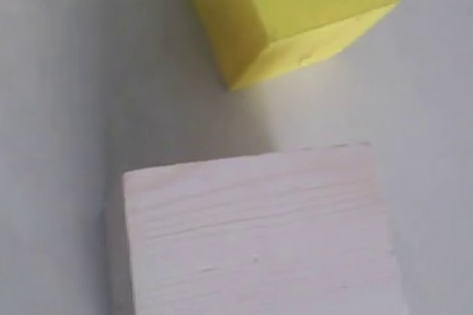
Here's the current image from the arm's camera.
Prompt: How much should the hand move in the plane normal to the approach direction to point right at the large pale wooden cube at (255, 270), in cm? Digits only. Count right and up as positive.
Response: [0.8, -4.8]

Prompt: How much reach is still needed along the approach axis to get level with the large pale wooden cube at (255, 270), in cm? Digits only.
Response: 5.5

